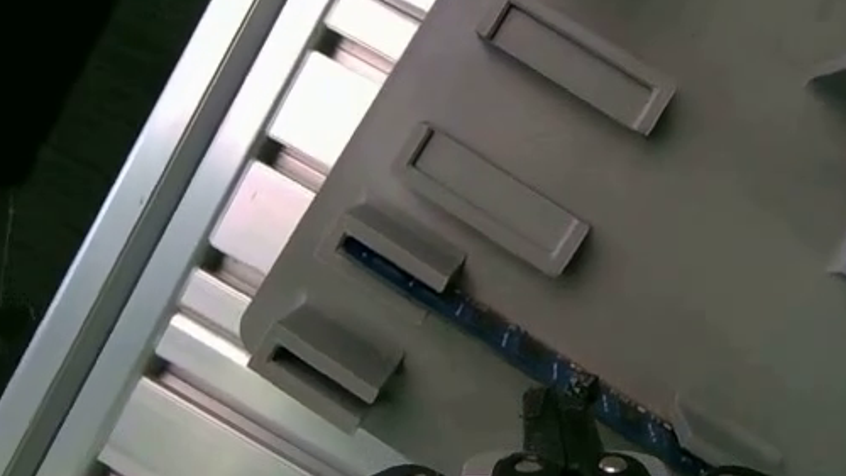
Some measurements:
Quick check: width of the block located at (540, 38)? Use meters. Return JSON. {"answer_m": 0.018}
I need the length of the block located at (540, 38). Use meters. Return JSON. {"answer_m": 0.055}
